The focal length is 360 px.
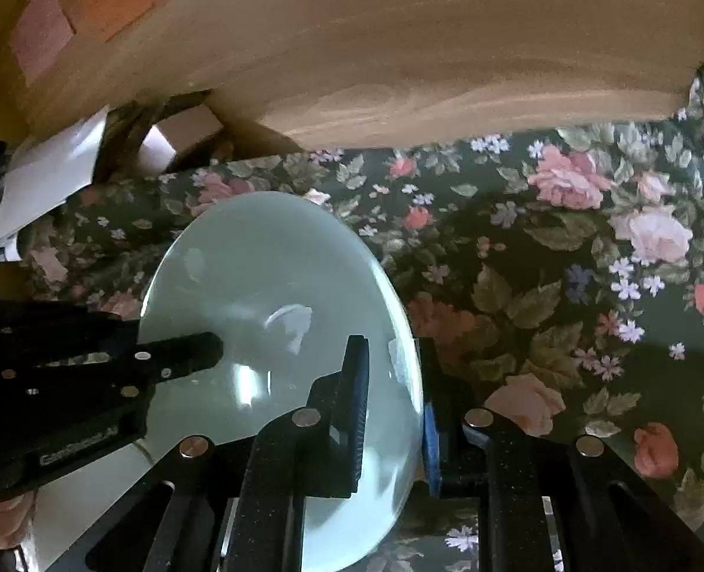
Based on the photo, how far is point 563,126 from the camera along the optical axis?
22.0cm

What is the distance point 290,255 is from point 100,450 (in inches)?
4.09

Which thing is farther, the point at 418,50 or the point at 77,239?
the point at 77,239

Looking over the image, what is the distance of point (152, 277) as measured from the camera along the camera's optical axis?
0.957 feet

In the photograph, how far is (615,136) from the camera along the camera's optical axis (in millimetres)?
200

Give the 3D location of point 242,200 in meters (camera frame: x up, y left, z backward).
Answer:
(0.033, 0.043, -0.136)

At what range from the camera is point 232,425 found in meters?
0.163

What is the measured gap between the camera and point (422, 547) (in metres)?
0.116

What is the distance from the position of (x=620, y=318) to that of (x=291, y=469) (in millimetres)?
162

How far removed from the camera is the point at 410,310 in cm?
18.9

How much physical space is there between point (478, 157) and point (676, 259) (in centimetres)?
16.0

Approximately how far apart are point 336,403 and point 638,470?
0.132 m

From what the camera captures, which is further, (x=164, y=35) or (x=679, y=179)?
(x=164, y=35)

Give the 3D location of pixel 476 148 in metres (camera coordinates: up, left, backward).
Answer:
(0.103, -0.092, -0.248)

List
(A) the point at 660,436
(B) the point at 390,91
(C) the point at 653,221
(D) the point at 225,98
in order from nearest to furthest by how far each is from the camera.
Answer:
(A) the point at 660,436
(C) the point at 653,221
(B) the point at 390,91
(D) the point at 225,98

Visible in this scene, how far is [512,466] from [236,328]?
5.60 inches

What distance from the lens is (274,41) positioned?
22.2 cm

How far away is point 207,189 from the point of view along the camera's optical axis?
0.263 meters

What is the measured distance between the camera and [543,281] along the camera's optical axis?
0.171 m

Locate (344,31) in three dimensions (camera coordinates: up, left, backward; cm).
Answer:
(17.5, 0.9, -20.8)

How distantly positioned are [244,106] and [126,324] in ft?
0.707

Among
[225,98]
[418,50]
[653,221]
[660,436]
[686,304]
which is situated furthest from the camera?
[225,98]

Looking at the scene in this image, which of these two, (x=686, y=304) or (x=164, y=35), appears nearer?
(x=686, y=304)
